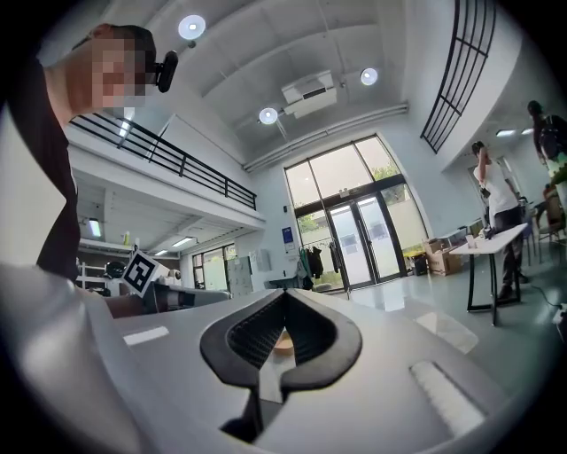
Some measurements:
Prompt: How much more remote from the camera is point (293,254) than point (202,168) in m?
Response: 0.82

Prompt: please estimate depth for point (187,193)
In m, please.
Response: 2.09

Prompt: Point (293,254) and point (187,193): distance in m?
Response: 2.90

Prompt: How far does the camera sit from point (244,180) in m?
Response: 4.41

Prompt: 1.6 metres — is point (384,284) closer than that to the camera?
Response: No.

Prompt: Is the gap between the camera and point (191,181) smaller than 1.9 metres?
Response: No.

